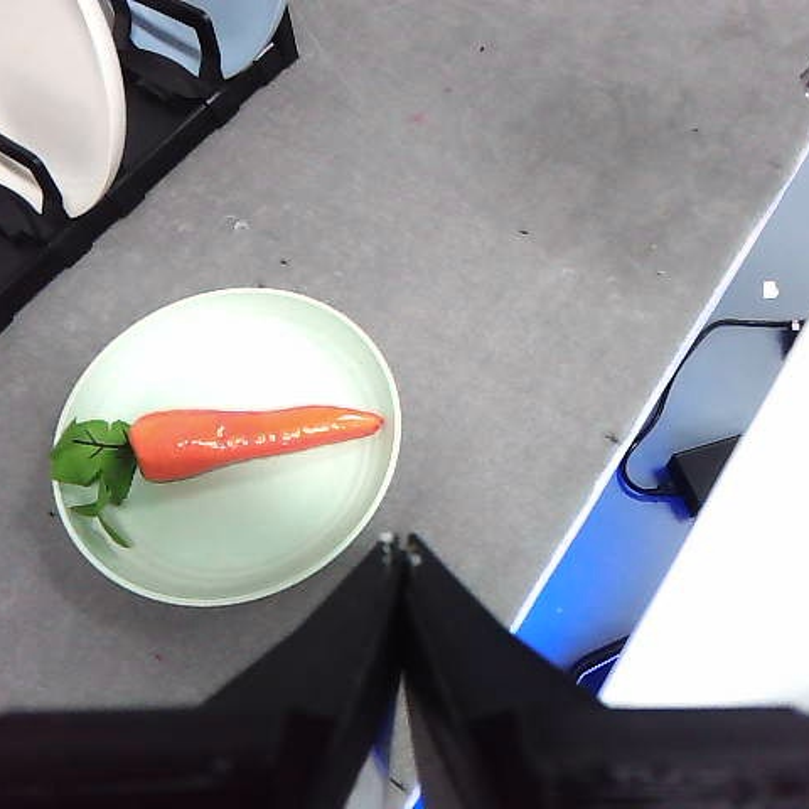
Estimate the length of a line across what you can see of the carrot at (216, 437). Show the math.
Real span ≈ 13.0 cm
Edges: (134, 451), (367, 412)
Span in the image = sqrt((367 - 134)^2 + (451 - 412)^2) = 236 px
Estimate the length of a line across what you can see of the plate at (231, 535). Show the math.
Real span ≈ 19.0 cm
Edges: (227, 290), (227, 604)
Span in the image = 604 - 290 = 314 px
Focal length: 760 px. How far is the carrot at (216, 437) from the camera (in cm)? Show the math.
Depth = focal length * real span / span in the image = 760 * 13.0 / 236 = 41.9 cm
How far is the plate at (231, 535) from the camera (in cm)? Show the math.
Depth = focal length * real span / span in the image = 760 * 19.0 / 314 = 46.0 cm
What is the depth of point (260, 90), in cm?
59.8
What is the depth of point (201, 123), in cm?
56.8
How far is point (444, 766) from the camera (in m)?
0.087
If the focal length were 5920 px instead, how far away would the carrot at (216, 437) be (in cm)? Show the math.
Depth = focal length * real span / span in the image = 5920 * 13.0 / 236 = 326.1 cm
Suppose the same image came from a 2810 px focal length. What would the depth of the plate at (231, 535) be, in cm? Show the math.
Depth = focal length * real span / span in the image = 2810 * 19.0 / 314 = 170.0 cm
